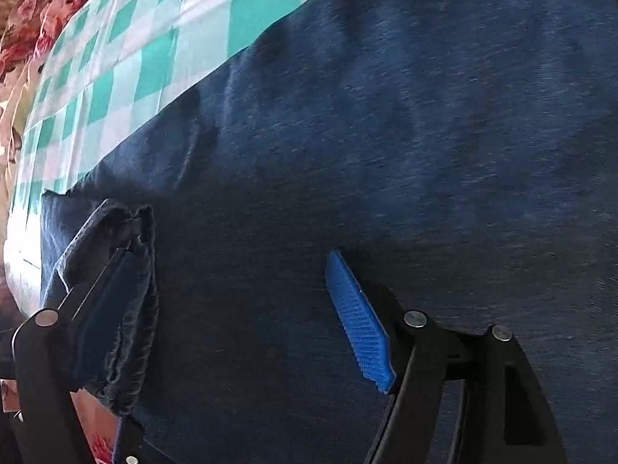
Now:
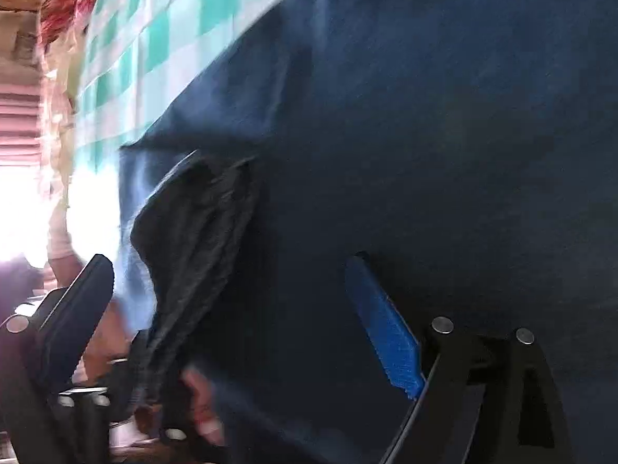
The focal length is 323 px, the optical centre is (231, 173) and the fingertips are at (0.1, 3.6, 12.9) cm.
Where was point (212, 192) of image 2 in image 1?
[128, 233]
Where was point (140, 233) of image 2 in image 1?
[70, 266]
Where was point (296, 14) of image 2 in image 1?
[210, 95]
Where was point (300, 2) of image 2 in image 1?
[215, 85]
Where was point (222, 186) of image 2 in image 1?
[135, 229]
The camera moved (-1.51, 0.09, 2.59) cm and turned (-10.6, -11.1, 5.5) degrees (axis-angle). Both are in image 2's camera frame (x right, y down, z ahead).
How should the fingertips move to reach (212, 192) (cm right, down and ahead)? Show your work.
Same point in image 1: (128, 233)
Lens distortion: too large to triangulate
Depth ≈ 16.5 cm
Right of the camera = (x − centre x) × depth ÷ focal length = (212 − 231) × 16.5 ÷ 323 = -1.0 cm
Down from the camera = (y − centre y) × depth ÷ focal length = (192 − 173) × 16.5 ÷ 323 = 1.0 cm
Offset = (right, down, depth) − fingertips = (-1.0, 1.0, 16.5) − (0.1, 3.6, 12.9) = (-1.1, -2.6, 3.6) cm
Between the fingers? no
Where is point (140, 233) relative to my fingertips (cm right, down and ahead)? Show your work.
Same point in image 1: (70, 266)
Lens distortion: too large to triangulate
Depth ≈ 15.5 cm
Right of the camera ≈ -4.5 cm
Down from the camera ≈ 3.0 cm
Offset = (right, down, depth) − fingertips = (-4.5, 3.0, 15.5) − (0.1, 3.6, 12.9) = (-4.6, -0.6, 2.6) cm
Between the fingers? no
